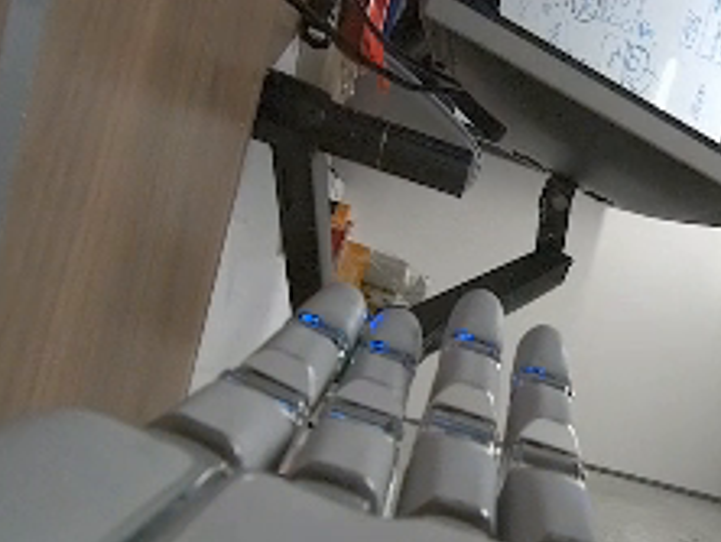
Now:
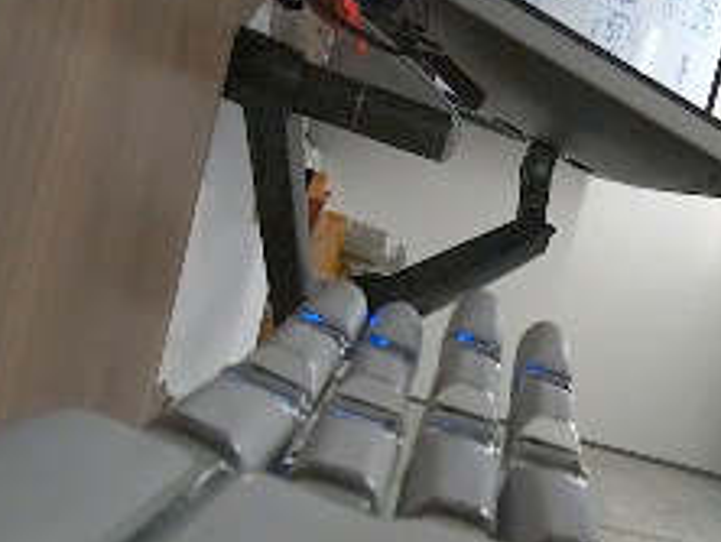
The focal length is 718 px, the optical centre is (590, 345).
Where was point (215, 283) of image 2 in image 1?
[241, 315]
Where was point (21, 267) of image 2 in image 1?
[59, 309]
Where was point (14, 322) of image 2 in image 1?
[51, 362]
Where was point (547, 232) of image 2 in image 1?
[565, 262]
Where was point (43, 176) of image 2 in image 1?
[82, 221]
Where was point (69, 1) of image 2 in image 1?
[110, 55]
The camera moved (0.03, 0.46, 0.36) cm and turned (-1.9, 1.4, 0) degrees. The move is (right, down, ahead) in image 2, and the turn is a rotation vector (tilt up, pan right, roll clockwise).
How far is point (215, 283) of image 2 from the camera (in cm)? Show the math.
Match in image 1: (241, 315)
Lens distortion: small
Corrected for the turn = (241, 315) rotated by (1.9, -1.4, 0) degrees = (218, 291)
Disparity in y = 291 - 283 = 8 px, too small to triangulate
Estimated depth: about 74.3 cm
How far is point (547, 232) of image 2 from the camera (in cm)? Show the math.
Match in image 1: (565, 262)
Lens distortion: small, but non-square pixels can throw off triangulation
Estimated depth: about 81.4 cm
